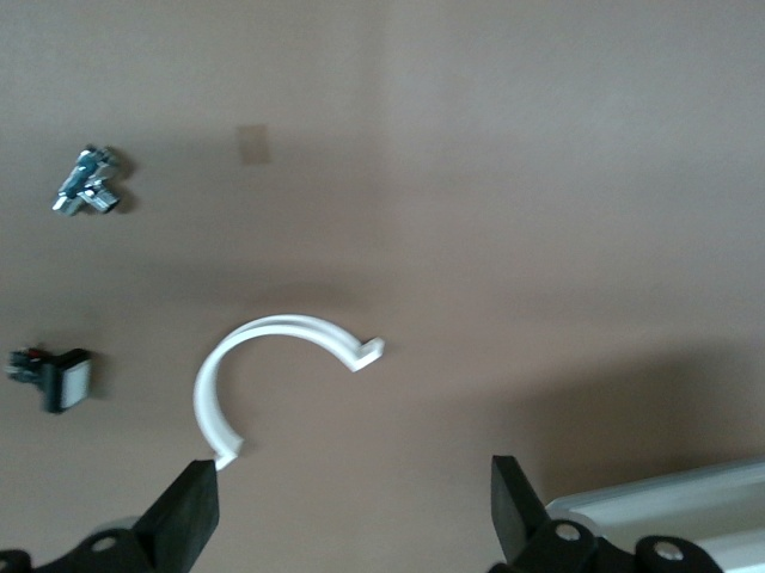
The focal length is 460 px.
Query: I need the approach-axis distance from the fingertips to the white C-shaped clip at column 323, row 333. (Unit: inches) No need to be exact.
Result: About 9 in along the axis.
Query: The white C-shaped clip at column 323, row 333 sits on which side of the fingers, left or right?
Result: From what I can see, left.
